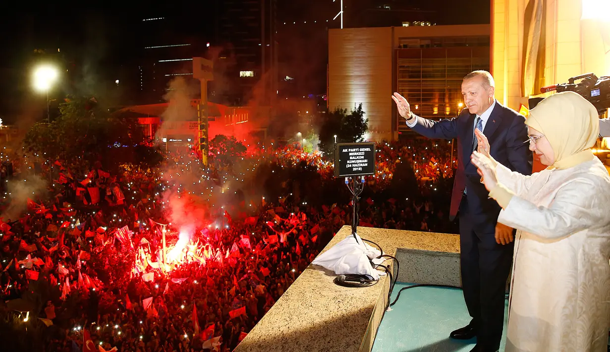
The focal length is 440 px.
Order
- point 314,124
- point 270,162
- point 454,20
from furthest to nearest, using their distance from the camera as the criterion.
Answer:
point 454,20 → point 314,124 → point 270,162

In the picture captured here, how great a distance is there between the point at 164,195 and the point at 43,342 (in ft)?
21.6

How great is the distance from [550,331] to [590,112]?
1099mm

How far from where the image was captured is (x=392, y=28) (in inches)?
1809

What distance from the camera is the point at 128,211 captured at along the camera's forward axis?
840cm

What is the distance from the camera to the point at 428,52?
145ft

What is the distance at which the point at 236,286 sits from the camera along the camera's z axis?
5.31 meters

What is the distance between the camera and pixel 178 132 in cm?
4816

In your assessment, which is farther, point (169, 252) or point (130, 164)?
point (130, 164)

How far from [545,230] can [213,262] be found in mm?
5256

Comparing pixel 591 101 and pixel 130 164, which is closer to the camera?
pixel 591 101

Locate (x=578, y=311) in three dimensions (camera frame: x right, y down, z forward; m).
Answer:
(1.34, 0.66, 2.15)

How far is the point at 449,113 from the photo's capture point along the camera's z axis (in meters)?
44.6

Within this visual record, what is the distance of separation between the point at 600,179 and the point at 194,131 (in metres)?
38.9

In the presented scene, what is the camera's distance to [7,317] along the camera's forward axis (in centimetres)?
409

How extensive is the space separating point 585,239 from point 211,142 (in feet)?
97.4

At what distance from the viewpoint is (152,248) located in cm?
741

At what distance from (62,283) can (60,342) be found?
66.2 inches

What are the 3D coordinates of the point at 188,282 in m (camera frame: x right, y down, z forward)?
(-1.47, 1.35, 5.54)

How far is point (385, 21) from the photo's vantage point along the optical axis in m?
69.4

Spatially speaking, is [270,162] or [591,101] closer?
[591,101]

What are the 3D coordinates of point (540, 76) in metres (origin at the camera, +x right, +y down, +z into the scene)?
(4.69, -1.98, 8.73)

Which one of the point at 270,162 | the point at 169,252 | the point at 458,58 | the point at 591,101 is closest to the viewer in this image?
the point at 591,101
